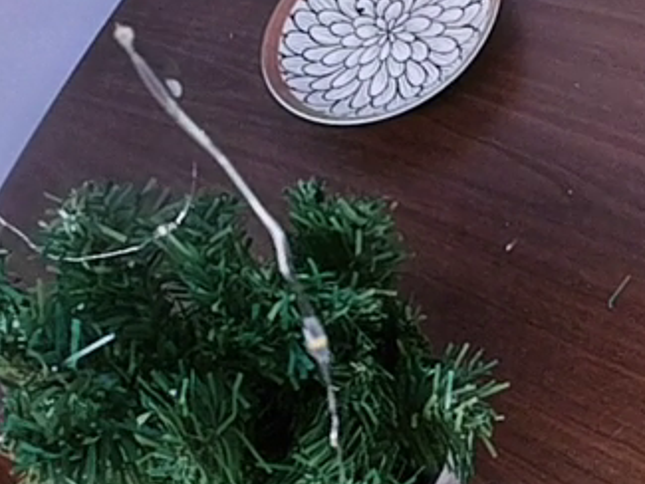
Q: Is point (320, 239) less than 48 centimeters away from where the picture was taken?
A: Yep.
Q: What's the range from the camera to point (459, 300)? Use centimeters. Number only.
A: 42
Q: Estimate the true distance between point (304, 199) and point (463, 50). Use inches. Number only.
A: 12
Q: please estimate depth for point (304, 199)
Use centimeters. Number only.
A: 24
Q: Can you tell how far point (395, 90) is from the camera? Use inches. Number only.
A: 20
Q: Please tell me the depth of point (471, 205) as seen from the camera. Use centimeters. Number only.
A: 44
